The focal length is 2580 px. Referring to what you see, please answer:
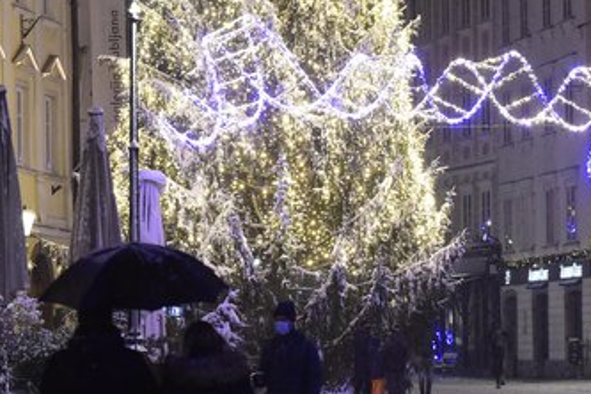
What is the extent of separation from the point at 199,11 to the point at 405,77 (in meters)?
4.33

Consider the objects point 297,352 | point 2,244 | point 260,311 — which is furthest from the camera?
point 260,311

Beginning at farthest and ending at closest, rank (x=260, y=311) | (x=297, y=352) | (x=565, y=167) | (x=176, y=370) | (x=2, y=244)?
(x=565, y=167) → (x=260, y=311) → (x=2, y=244) → (x=297, y=352) → (x=176, y=370)

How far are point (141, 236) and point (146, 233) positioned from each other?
27 cm

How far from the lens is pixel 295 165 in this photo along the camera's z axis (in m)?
49.9

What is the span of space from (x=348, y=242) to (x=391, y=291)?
1246 millimetres

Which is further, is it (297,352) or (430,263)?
(430,263)

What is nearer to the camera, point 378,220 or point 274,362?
point 274,362

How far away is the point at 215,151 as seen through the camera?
5000 cm

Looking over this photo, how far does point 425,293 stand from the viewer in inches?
1972

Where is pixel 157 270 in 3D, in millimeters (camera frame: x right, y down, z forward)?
(-775, 412, 14464)

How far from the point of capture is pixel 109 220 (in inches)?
1542

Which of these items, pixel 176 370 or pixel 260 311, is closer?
pixel 176 370

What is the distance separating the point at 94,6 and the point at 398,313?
30.4 feet

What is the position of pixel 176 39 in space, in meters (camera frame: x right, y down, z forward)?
(-2.38, -3.15, 51.77)

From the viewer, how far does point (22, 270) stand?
37.2 m

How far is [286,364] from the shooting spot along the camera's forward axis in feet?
71.0

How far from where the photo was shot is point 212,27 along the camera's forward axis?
50.9 metres

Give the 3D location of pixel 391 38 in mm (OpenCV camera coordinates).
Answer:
(1880, -3116, 50639)

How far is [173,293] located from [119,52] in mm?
38617

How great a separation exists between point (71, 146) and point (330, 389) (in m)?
10.5

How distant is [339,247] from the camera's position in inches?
1938

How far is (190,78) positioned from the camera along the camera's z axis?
50.9 meters
